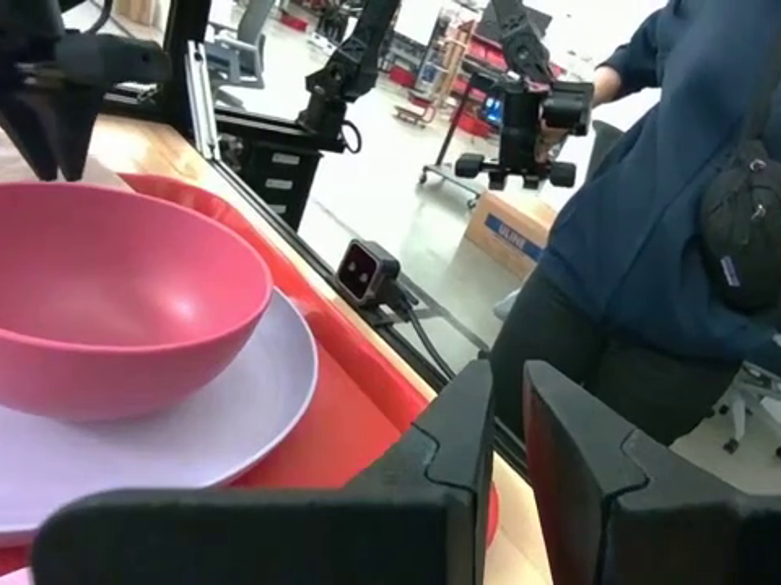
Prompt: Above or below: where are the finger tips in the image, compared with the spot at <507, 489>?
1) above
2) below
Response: 1)

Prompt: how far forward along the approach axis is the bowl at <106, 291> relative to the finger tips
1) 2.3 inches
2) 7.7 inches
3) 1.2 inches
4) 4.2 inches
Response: 2)

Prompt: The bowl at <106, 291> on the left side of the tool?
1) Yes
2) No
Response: 1)

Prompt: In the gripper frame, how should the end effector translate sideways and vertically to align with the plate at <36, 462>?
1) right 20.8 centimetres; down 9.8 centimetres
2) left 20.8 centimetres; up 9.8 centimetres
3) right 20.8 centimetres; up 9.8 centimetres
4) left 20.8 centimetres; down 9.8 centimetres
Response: 4)

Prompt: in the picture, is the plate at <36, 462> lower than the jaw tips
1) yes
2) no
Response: 1)

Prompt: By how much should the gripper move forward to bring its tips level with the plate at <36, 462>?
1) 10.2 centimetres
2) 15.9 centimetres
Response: 1)

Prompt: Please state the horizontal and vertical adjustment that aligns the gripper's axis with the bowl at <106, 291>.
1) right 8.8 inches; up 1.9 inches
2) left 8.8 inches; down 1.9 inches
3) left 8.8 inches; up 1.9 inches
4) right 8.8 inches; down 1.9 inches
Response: 2)

